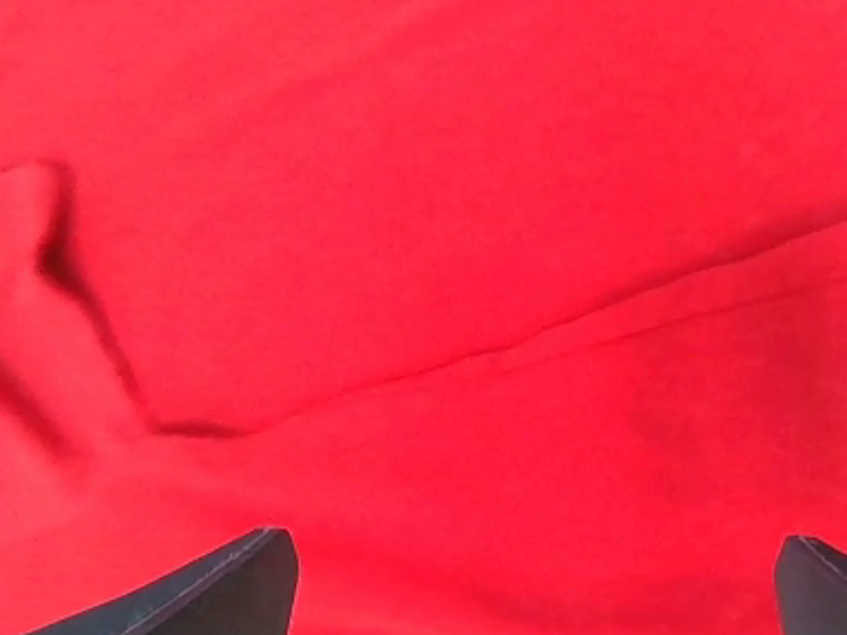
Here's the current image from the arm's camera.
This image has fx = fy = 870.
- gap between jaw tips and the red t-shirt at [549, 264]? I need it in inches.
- 6.4 in.
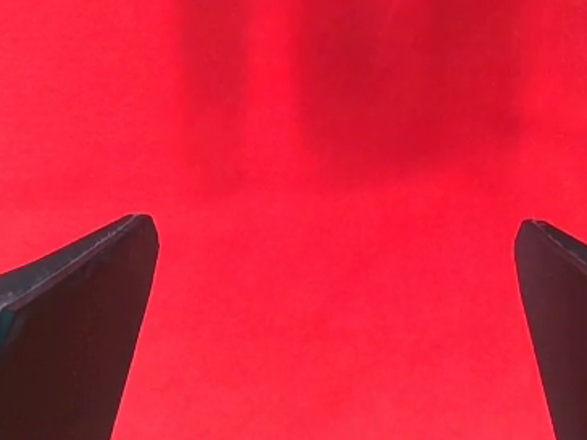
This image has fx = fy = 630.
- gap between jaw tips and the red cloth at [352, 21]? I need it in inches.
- 2.6 in.
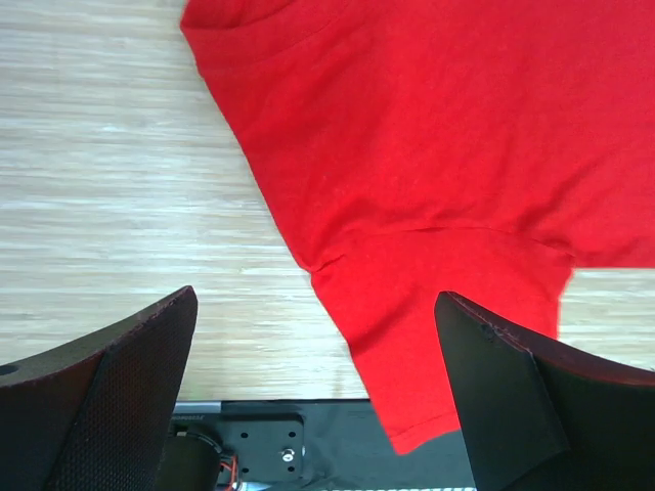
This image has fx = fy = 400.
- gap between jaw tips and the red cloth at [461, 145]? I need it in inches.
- 7.1 in.
